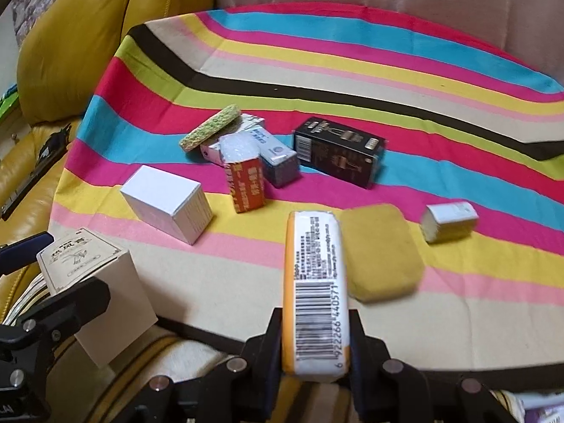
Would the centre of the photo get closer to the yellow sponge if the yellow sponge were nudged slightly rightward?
No.
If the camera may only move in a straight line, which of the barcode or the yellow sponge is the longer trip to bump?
The yellow sponge.
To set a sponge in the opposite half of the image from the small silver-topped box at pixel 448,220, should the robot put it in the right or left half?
Left.
